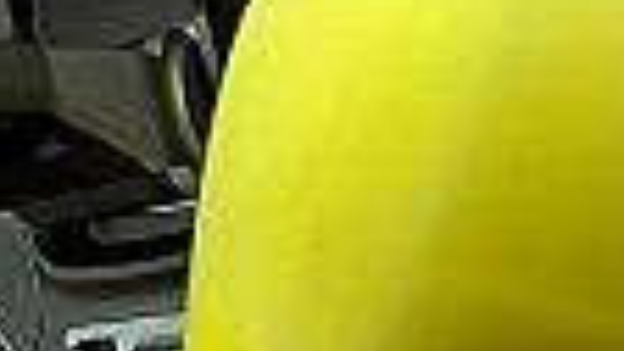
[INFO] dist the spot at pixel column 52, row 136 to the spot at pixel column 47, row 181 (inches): 1.2
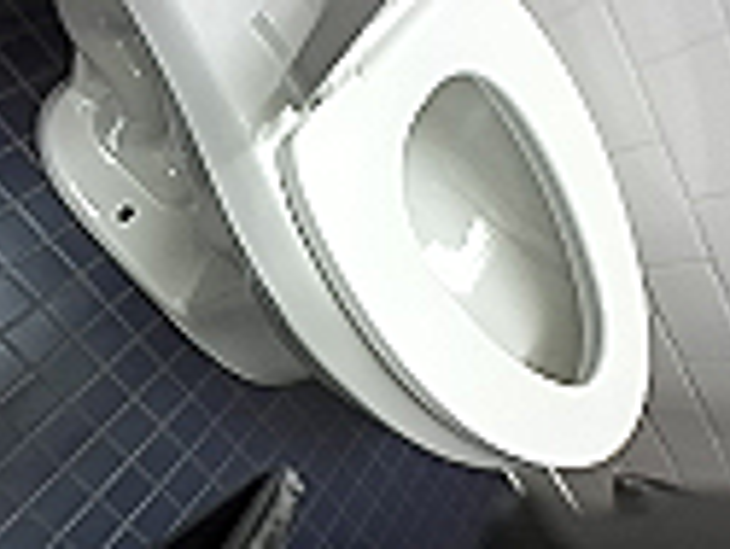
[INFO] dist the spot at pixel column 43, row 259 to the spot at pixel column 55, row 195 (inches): 3.1
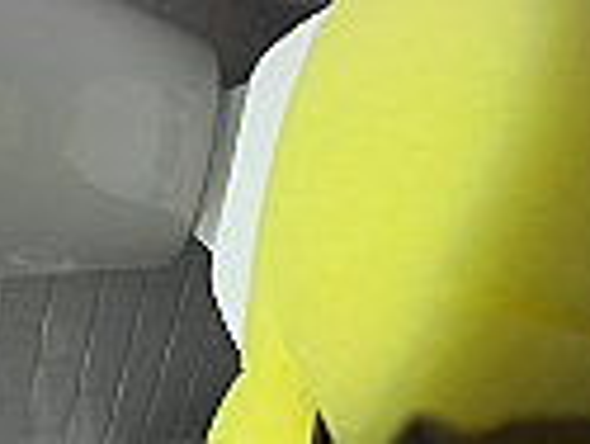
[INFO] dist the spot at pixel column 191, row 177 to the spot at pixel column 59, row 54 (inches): 8.2
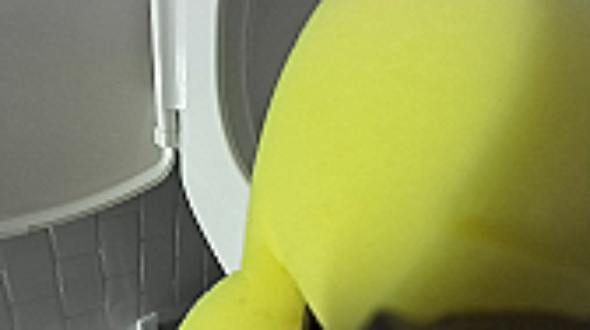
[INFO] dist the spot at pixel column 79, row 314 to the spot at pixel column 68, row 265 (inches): 5.5
